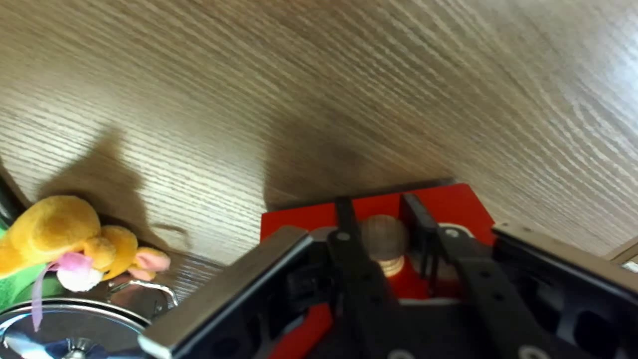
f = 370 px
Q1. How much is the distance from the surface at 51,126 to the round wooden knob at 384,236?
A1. 163 mm

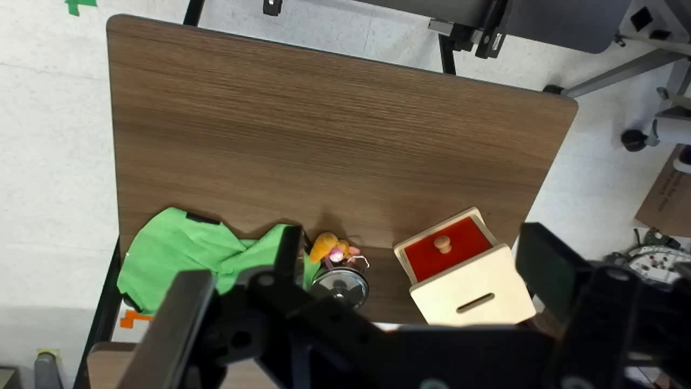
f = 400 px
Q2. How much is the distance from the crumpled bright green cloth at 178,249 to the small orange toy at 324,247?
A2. 237 mm

